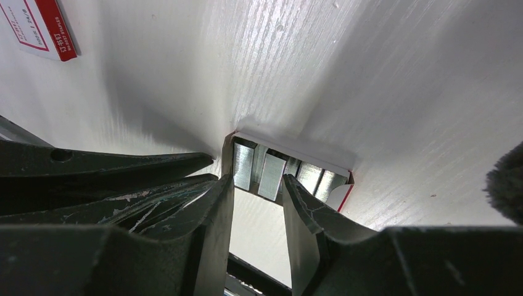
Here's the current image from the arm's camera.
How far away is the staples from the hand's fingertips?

1.1 cm

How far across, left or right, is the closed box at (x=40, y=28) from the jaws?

left 12.3 cm

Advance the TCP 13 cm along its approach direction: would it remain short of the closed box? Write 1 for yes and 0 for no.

0

